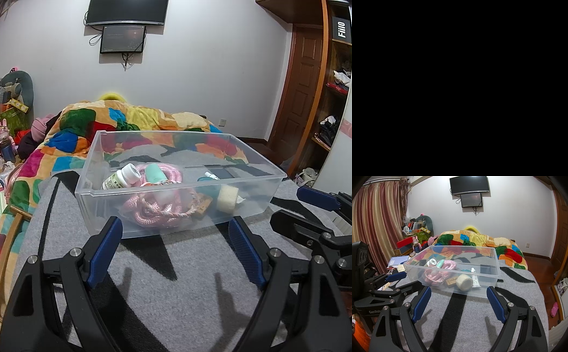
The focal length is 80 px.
the depth at the grey striped blanket at (473, 318), in cm? Tell me briefly. Somewhere near 14.3 cm.
What's the depth to point (490, 219), in cm? Tell me briefly. Roughly 135.5 cm from the viewpoint.
Say the depth of point (456, 294). Give it in cm. Answer in a sentence. The camera is 20.4 cm from point (456, 294).
Find the real distance, not the image one, between point (490, 219) and the grey striped blanket at (473, 318). Give it in cm. Answer in a sentence. It's about 169.0 cm.
Give the 3D distance separating point (497, 308) and point (440, 207). Give it in cm. Answer in a sentence. They're about 195.2 cm apart.
How far does point (468, 238) lie from the point of view of this shot, in cm? Tell me briefly. Maybe 81.9 cm.
Can you tell if point (497, 308) is closer to the camera than point (463, 206)? Return a boolean. True
Could you figure out which of point (440, 207) and point (426, 269) is farther away? Answer in a sentence. Point (440, 207) is the more distant one.
